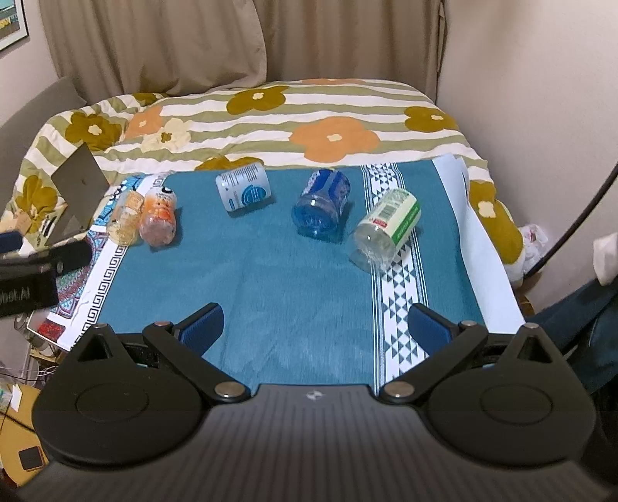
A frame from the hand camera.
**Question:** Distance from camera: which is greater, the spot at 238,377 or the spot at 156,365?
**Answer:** spot at 238,377

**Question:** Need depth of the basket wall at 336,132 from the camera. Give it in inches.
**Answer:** Basket wall not found

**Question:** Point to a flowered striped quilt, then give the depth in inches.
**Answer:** 270,116, 41.1 inches

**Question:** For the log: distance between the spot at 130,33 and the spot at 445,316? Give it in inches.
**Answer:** 72.7

